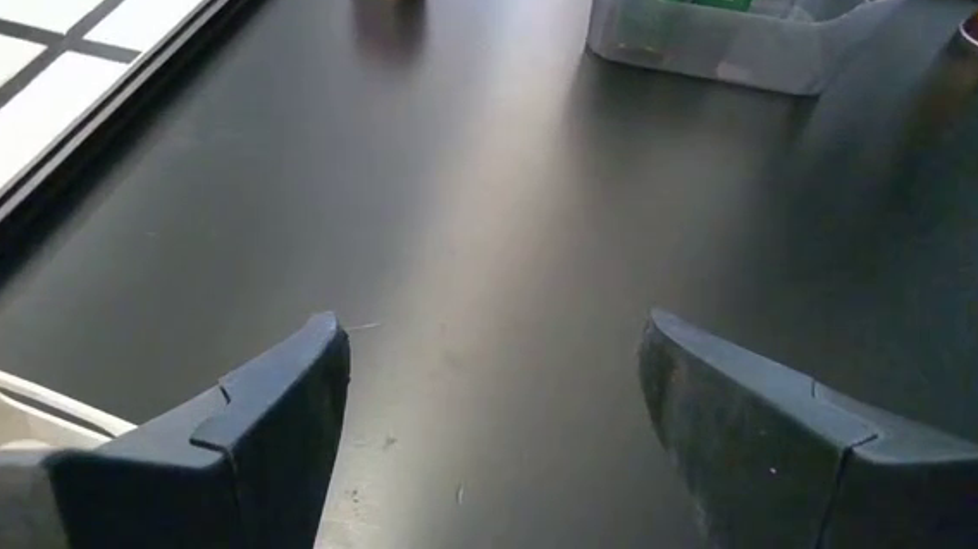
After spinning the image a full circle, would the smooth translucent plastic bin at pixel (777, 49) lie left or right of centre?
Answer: right
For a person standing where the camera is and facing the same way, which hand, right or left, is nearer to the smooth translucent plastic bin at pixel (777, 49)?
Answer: right
